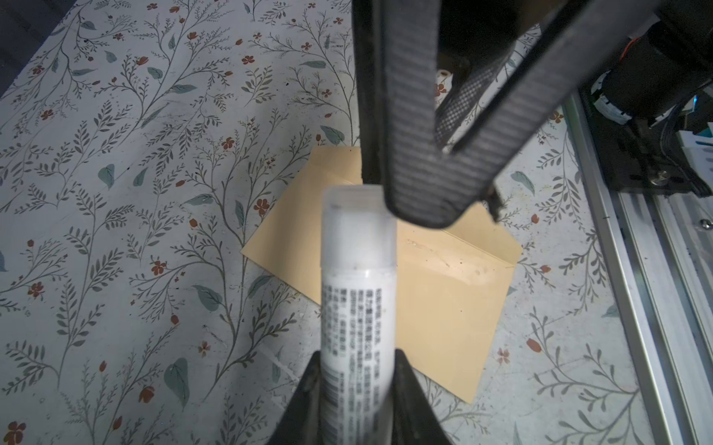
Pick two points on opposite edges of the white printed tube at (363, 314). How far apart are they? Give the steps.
Physical size ≈ 2.2 cm
Opposite edges: (321, 314), (395, 315)
Size in the image = √((395 - 321)² + (315 - 314)²) = 74 px
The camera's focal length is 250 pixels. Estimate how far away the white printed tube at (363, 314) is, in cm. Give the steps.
Distance from the camera = focal length × physical size / size in the image = 250 × 2.2 / 74 = 7.4 cm
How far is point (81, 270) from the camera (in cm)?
23.7
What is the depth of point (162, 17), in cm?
37.7
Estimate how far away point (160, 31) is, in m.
0.365
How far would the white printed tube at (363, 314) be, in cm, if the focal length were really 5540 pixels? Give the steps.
Distance from the camera = focal length × physical size / size in the image = 5540 × 2.2 / 74 = 164.7 cm
